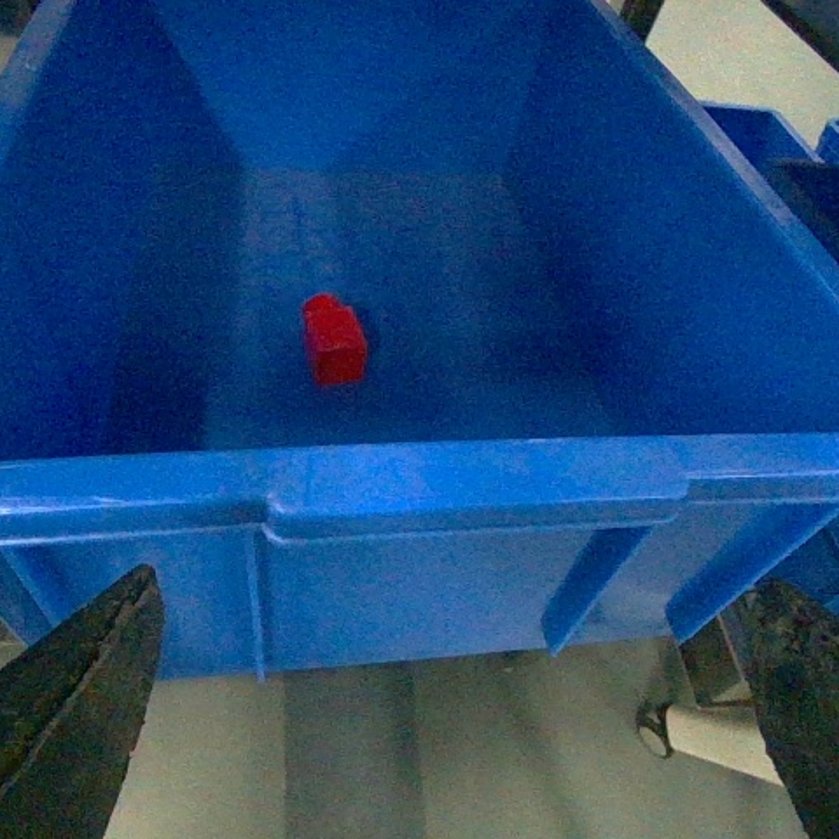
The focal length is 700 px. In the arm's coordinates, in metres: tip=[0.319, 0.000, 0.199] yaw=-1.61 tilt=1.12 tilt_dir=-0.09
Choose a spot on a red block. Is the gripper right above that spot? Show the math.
Red block: at (334, 336)
Where the gripper would land: (345, 800)
Gap right in the image ≈ -0.021 m
Gap up in the image ≈ 0.253 m
Image right, in the arm's axes = (cos(yaw), sin(yaw)) = (cos(-1.61), sin(-1.61)) = (-0.039, -0.999)
Image up, in the arm's axes = (-sin(yaw), cos(yaw)) = (0.999, -0.039)
Move = gap right × image right + gap up × image up = -0.021 × (-0.039, -0.999) + 0.253 × (0.999, -0.039) = (0.254, 0.011) m
Target = tip + move = (0.319, 0.000) + (0.254, 0.011) = (0.573, 0.011) m
Length of the move = √(0.254² + 0.011²) = 0.254 m
Lined up (within 0.02 m)? 0.254 ≥ 0.02, so no
